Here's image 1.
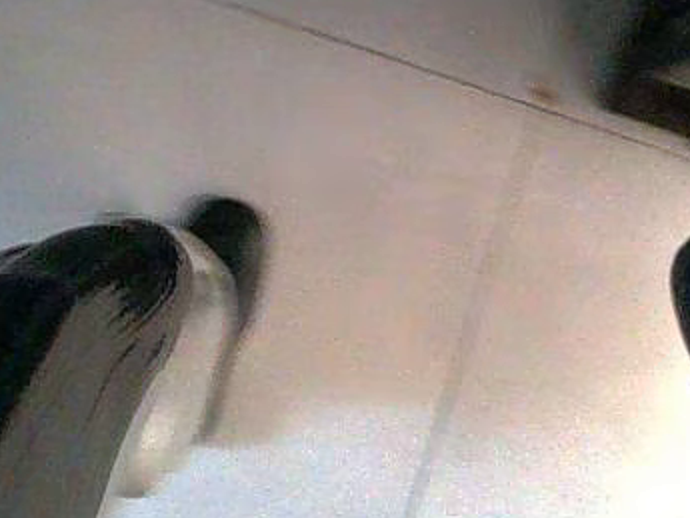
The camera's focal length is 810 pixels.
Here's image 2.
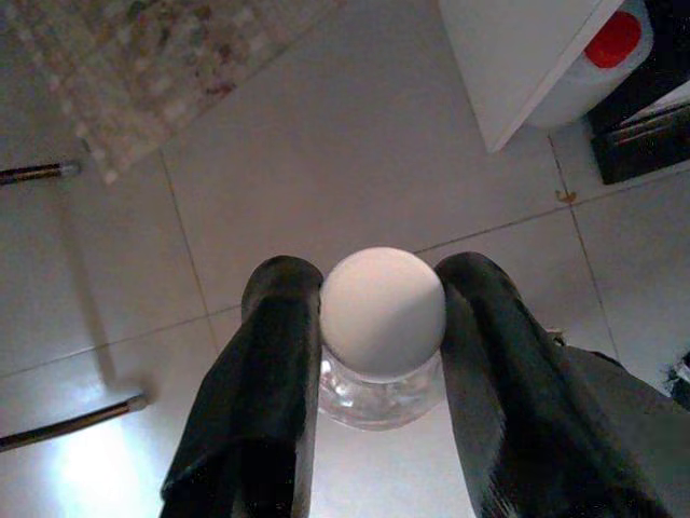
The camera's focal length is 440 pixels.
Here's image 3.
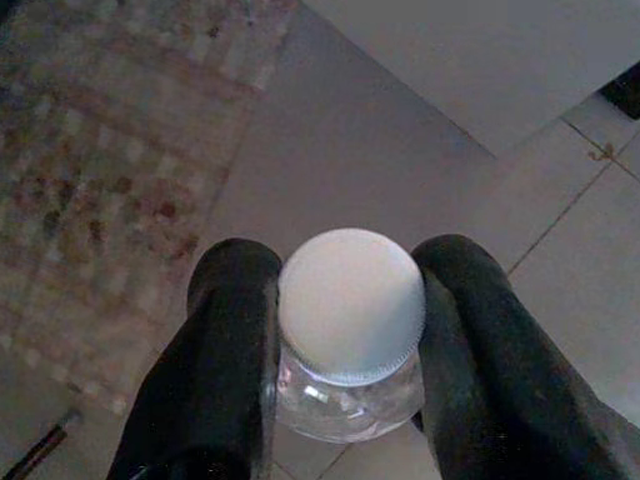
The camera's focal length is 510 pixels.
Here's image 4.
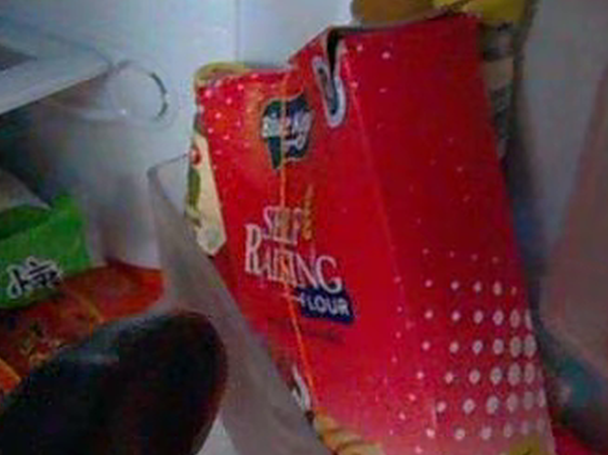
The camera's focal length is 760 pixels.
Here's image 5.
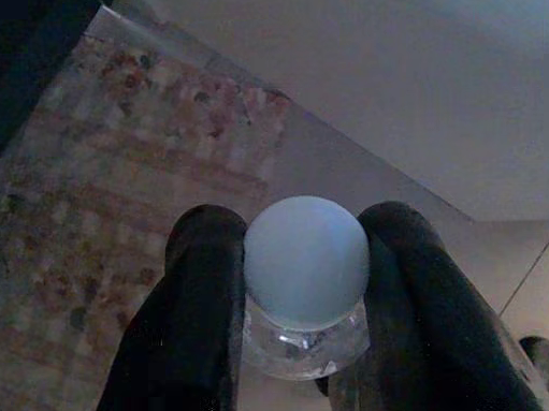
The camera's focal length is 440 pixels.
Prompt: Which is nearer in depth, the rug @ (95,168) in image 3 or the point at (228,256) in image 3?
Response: the point at (228,256) in image 3

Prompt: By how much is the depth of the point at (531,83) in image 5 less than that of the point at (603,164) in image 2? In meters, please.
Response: 0.318 metres

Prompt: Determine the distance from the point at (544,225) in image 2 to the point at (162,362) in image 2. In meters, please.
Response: 0.669 metres

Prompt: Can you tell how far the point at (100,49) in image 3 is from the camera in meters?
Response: 0.708 metres

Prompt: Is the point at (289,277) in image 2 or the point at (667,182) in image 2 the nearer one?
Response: the point at (289,277) in image 2

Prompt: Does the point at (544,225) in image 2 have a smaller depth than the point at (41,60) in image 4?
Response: no

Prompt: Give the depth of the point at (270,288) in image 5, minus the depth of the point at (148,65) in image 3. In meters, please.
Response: -0.613 metres

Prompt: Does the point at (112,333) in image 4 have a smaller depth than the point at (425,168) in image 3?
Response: yes

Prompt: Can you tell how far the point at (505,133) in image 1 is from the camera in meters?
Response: 0.608 metres

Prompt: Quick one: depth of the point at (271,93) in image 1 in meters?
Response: 0.619 metres

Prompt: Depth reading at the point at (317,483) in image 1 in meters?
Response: 0.662 metres

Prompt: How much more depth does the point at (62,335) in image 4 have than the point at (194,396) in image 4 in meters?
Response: 0.460 metres

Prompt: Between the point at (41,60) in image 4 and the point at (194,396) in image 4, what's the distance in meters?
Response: 0.467 metres

